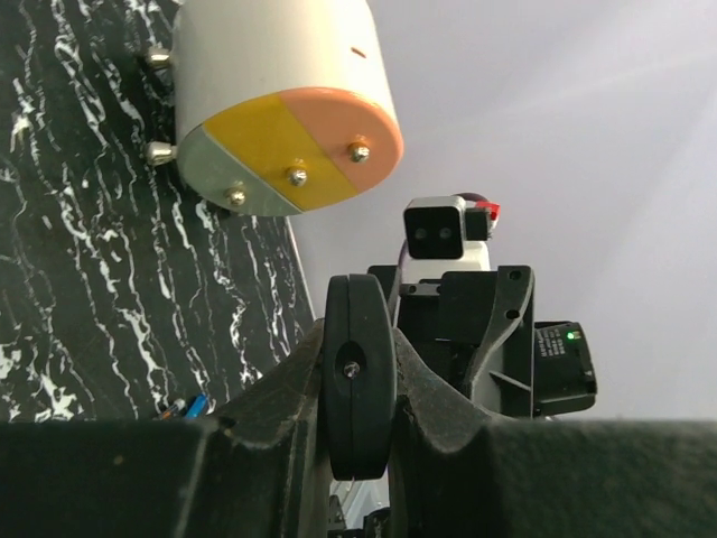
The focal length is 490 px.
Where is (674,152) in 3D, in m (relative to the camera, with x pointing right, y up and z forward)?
(0.465, 0.170, 0.698)

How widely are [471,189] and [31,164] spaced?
0.612 metres

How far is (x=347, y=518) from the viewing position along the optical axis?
0.768 meters

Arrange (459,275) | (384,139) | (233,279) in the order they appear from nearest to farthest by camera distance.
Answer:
(459,275)
(384,139)
(233,279)

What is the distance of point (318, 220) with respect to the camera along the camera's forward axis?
88.9 centimetres

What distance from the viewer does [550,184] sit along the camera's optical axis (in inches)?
29.92

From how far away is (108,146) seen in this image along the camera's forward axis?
0.464 m

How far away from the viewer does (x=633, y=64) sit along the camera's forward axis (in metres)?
0.703

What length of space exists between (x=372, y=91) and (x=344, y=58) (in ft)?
0.130

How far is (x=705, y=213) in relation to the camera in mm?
697

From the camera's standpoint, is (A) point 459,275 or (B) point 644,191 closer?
(A) point 459,275

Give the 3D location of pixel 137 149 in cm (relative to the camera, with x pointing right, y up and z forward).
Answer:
(-22.9, 12.3, 50.4)

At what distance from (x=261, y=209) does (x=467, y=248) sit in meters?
0.333

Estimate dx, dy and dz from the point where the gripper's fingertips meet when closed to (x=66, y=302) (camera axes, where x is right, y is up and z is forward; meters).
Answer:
(-0.228, -0.007, 0.230)

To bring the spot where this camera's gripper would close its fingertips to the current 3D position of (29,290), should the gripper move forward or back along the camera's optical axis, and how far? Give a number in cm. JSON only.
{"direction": "forward", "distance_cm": 20.3}

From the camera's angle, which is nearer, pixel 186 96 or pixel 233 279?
pixel 186 96

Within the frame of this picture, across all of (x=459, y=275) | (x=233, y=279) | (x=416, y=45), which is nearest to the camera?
(x=459, y=275)

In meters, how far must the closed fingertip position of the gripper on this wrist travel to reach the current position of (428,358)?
0.172

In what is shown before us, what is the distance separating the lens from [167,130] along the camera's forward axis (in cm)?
55.9

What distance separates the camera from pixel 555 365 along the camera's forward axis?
0.351 meters

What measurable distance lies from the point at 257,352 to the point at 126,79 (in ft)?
1.148

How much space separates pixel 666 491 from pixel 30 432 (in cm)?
4.3

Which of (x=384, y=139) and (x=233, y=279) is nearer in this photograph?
(x=384, y=139)

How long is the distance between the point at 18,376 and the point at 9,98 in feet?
0.699

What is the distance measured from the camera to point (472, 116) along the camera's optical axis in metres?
0.785

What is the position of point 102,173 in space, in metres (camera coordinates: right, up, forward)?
(-0.235, 0.088, 0.447)

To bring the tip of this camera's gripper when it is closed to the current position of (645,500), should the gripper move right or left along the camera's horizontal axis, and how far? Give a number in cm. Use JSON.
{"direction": "right", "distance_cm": 1.8}
